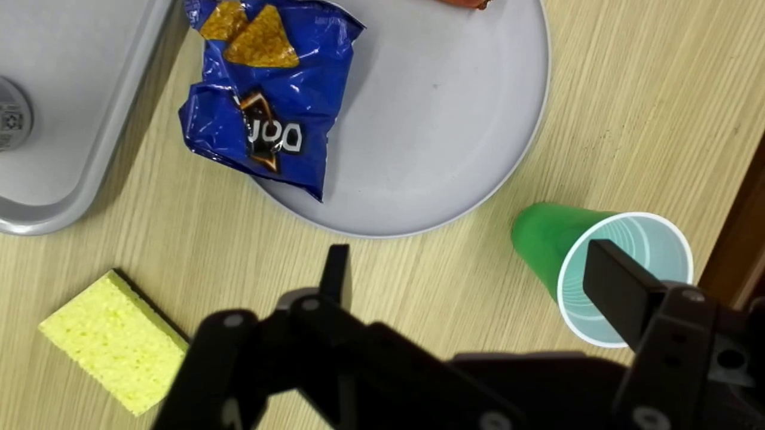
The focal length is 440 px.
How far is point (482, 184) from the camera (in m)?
0.367
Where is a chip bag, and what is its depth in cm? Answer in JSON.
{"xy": [259, 112], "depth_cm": 28.0}
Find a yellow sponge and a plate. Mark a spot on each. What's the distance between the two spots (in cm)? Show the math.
Yellow sponge: at (107, 329), depth: about 34.9 cm
Plate: at (431, 136), depth: about 36.0 cm
Offset in the image plane: about 30.4 cm
Depth offset = 36.0 - 34.9 = 1.1 cm
Distance = sqrt(offset in the image plane^2 + depth offset^2) = sqrt(30.4^2 + 1.1^2) = 30.4 cm
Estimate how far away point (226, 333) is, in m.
0.100
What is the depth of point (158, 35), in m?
0.309
